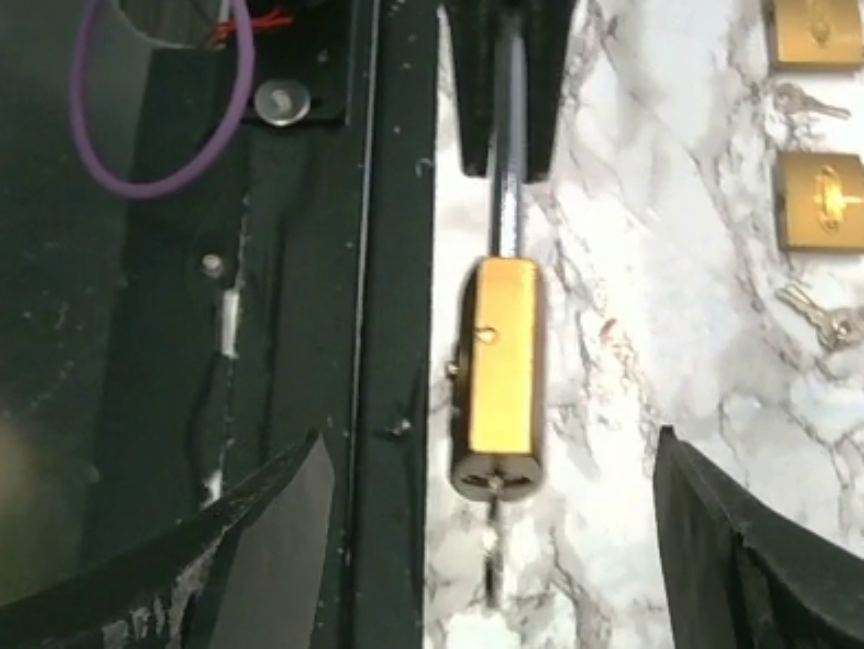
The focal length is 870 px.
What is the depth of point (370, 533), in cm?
41.4
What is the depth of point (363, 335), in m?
0.446
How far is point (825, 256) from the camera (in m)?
0.466
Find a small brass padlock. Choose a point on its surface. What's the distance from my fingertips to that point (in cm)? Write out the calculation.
Where the fingertips would meet: pixel (491, 462), depth ≈ 14.9 cm
Small brass padlock: pixel (500, 364), depth ≈ 10.7 cm
Forward = object depth − fingertip depth = 10.7 − 14.9 = -4.2 cm
Right of the fingertips ≈ 0.3 cm
Down from the fingertips ≈ -1.8 cm
Distance = √(forward² + right² + down²) = √((-4.2)² + 0.3² + (-1.8)²) = 4.6 cm
